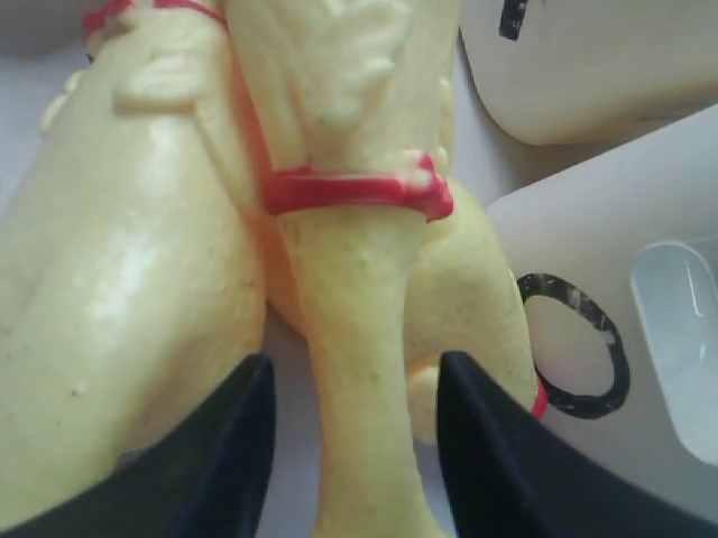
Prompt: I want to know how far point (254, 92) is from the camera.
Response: Depth: 142 mm.

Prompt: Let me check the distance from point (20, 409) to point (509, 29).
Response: Close to 284 mm.

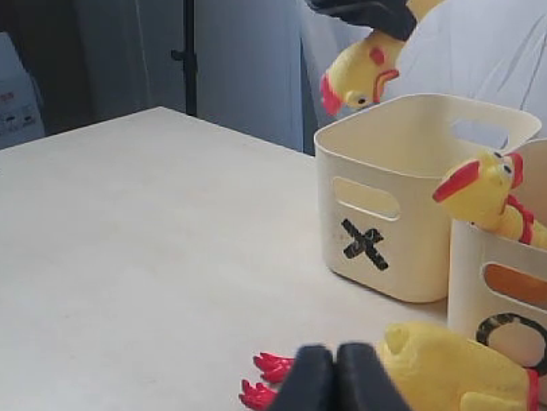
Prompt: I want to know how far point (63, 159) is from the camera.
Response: Depth: 1021 mm.

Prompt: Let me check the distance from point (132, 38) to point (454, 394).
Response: Close to 1520 mm.

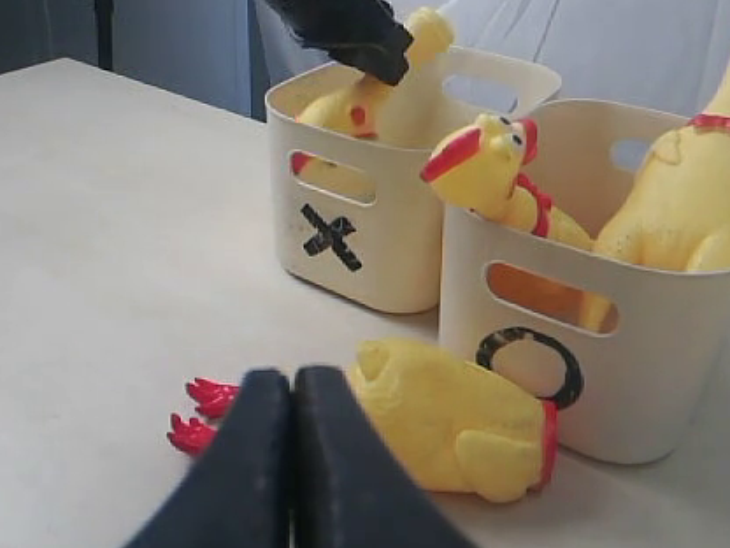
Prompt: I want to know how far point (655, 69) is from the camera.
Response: Depth: 867 mm.

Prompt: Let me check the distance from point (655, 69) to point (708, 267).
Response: Close to 393 mm.

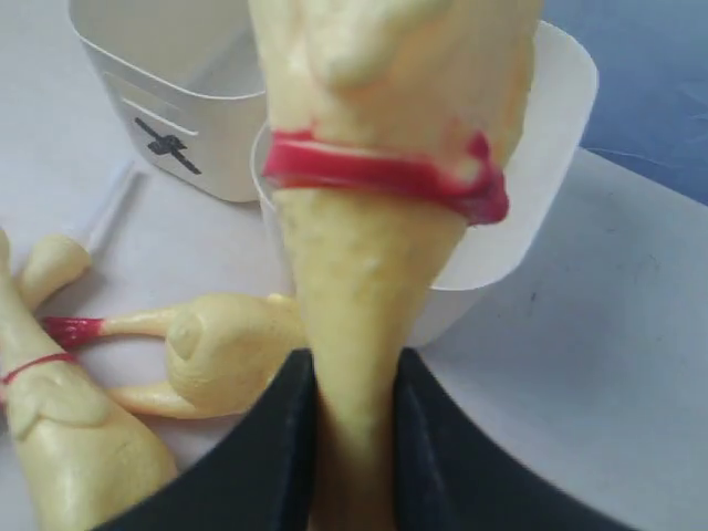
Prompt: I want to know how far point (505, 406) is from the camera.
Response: Depth: 416 mm.

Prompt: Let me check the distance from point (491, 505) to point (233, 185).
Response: Close to 408 mm.

